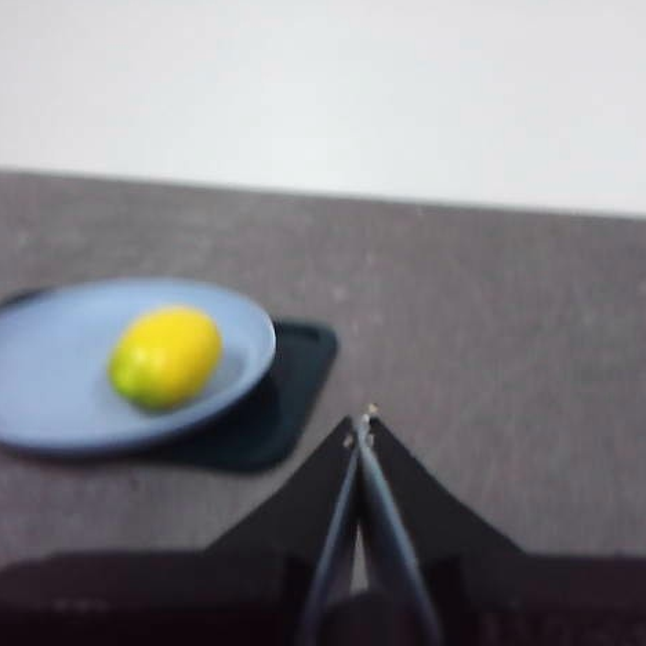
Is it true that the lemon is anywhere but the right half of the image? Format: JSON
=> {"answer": "yes"}
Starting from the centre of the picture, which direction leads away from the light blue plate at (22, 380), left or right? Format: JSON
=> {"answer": "right"}
